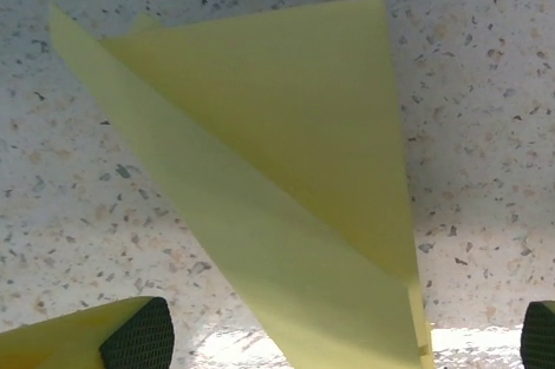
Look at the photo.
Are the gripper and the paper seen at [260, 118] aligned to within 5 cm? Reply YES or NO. YES
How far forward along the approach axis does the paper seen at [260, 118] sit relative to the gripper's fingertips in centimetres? 5.9
